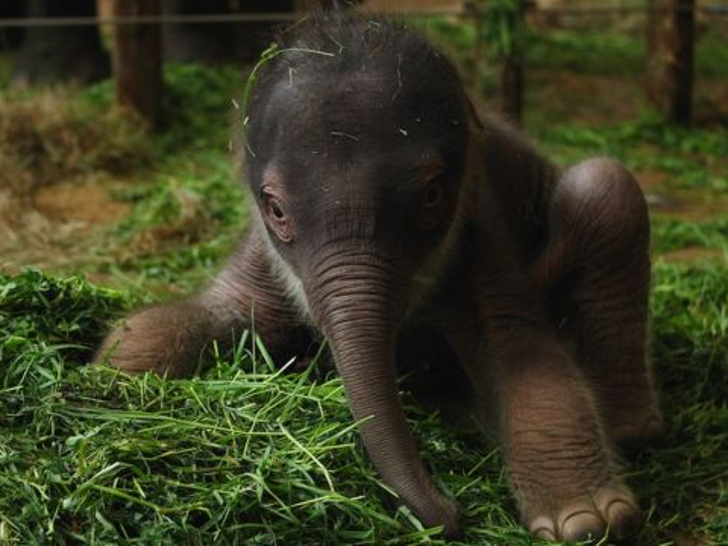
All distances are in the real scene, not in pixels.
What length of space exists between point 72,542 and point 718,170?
26.6 feet

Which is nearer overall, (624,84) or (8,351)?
(8,351)

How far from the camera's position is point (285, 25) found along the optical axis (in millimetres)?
5092

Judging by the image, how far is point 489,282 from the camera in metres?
4.68

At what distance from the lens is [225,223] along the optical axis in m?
8.41

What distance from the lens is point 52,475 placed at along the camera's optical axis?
11.8 ft

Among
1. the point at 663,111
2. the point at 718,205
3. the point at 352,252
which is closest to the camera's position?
the point at 352,252

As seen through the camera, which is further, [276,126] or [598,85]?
[598,85]

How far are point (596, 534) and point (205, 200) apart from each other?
512 centimetres

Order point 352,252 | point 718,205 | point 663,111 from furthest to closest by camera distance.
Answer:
point 663,111
point 718,205
point 352,252

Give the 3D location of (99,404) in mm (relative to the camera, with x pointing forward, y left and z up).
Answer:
(4153, 815, -404)

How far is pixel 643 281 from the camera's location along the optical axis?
5044 mm

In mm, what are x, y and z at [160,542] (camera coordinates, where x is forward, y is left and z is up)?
(3474, 526, -694)

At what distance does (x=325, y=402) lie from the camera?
4304mm

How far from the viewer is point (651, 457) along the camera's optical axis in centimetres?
493

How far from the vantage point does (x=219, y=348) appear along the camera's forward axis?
4881mm

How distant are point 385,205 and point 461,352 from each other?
3.07 ft

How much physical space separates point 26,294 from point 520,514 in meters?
1.97

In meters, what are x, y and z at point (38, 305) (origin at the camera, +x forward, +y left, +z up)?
(4.91, 1.19, -0.12)

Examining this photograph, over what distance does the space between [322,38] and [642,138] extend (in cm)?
786

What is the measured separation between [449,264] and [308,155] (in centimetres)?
79

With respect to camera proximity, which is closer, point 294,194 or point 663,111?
point 294,194

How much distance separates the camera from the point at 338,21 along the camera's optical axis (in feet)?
14.8
